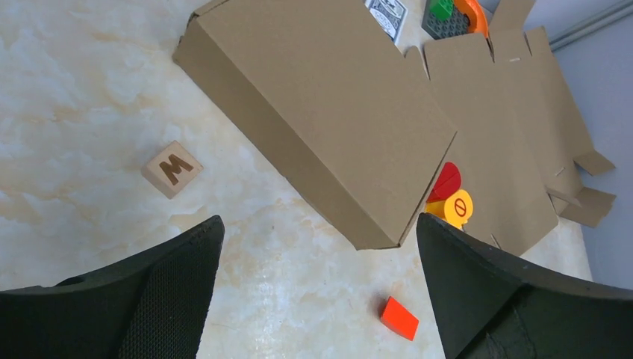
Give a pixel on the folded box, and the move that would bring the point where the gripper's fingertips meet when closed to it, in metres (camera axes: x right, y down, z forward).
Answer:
[321, 105], offset (0.000, -0.085, 0.137)

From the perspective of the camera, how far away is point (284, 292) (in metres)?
0.294

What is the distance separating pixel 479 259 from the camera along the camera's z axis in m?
0.091

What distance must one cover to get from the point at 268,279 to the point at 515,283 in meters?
0.243

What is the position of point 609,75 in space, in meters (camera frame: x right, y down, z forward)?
(0.644, -0.233, 0.714)

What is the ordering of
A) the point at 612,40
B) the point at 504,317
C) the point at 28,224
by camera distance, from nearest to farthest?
the point at 504,317
the point at 28,224
the point at 612,40

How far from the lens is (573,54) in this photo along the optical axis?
77.6 cm

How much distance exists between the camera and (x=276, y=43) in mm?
274

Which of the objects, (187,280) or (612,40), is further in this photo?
(612,40)

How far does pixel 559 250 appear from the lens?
23.68 inches

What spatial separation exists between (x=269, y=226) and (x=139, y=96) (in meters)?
0.156

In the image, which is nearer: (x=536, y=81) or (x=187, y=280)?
(x=187, y=280)

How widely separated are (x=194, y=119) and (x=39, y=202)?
0.125 meters

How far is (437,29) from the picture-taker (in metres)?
0.515

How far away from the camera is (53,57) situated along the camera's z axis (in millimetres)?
237

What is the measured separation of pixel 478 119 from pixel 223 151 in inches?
17.16

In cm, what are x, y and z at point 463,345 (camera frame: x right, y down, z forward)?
(4.4, 5.2, 10.0)

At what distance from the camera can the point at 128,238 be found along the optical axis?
0.238 metres
